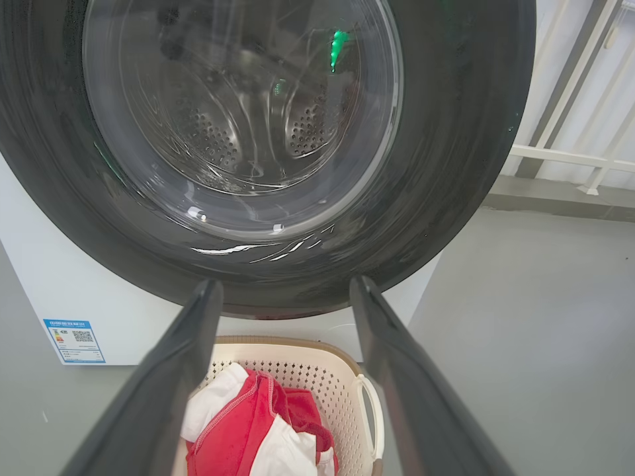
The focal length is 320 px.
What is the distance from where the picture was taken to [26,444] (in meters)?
0.391

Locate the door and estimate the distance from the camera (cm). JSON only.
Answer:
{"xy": [456, 164], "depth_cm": 36.2}

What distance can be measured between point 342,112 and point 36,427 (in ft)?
1.989

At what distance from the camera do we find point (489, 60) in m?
0.305

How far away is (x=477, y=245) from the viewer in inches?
43.36

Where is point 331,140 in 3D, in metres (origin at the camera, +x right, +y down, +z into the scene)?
(0.016, -0.116, 0.391)

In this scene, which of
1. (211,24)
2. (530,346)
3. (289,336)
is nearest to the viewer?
(211,24)

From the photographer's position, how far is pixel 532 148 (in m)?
1.361

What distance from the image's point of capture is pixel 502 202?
1326 mm

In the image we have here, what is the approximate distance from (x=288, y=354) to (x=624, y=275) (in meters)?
1.316

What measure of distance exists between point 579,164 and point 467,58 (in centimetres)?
155.0

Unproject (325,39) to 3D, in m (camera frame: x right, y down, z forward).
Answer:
(0.008, -0.202, 0.332)

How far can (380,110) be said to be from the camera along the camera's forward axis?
365mm

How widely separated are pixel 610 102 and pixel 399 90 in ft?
4.870

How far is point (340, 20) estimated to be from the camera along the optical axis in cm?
31.9

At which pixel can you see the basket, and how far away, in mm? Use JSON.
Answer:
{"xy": [297, 347], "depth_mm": 492}

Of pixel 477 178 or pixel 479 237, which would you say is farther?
pixel 479 237

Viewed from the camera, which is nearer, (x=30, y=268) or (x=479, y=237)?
(x=30, y=268)

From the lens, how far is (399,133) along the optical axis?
0.372 metres
